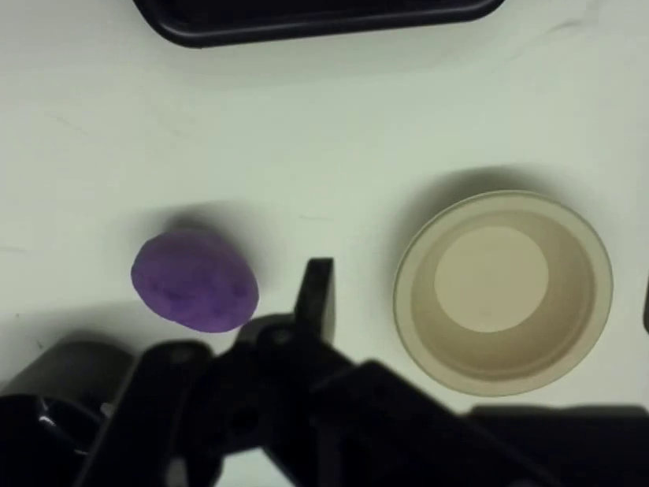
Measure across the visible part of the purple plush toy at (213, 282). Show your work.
Actual size ≈ 8.4 cm
Opposite edges: (138, 251), (257, 301)
Apparent size = sqrt((257 - 138)^2 + (301 - 251)^2) = 129 px
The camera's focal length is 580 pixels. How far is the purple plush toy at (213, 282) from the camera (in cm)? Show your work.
Depth = focal length * actual size / apparent size = 580 * 8.4 / 129 = 37.8 cm
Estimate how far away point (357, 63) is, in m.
0.397
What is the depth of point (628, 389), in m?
0.483
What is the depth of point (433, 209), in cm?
42.9
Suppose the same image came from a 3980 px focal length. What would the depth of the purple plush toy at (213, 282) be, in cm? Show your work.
Depth = focal length * actual size / apparent size = 3980 * 8.4 / 129 = 259.2 cm
